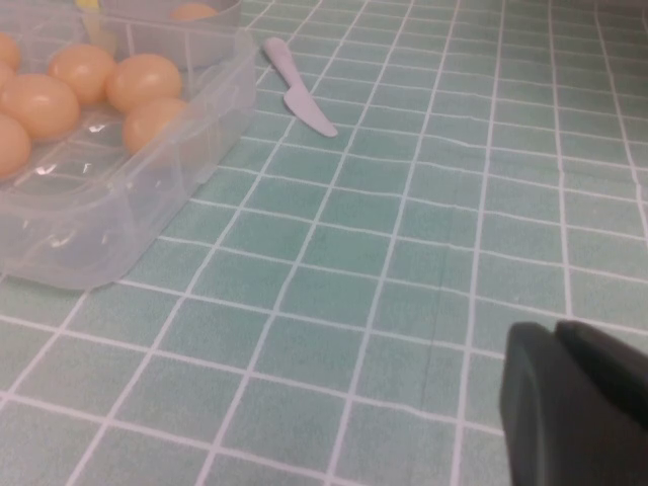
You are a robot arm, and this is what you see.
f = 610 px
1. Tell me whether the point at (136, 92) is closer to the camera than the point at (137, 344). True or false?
false
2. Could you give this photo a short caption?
Plastic knife on a checkered tabletop
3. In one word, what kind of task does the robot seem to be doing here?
Sorting
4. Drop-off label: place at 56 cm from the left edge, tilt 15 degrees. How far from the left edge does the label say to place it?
56 cm
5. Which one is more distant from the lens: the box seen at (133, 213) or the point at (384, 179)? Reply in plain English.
Comparing the point at (384, 179) and the box seen at (133, 213), the more distant object is the point at (384, 179).
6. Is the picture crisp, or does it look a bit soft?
A bit soft and hazy
